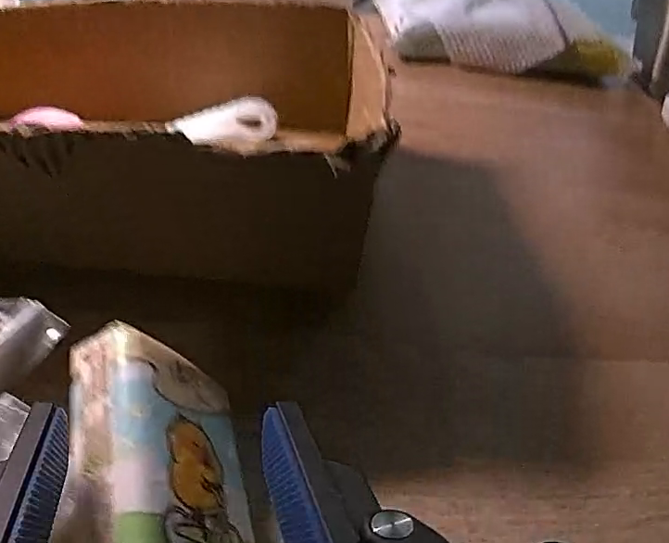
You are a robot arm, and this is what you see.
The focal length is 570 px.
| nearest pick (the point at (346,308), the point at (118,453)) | The point at (118,453). |
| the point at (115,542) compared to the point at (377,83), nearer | The point at (115,542). |
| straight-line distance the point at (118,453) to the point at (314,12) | 21.5 cm. |
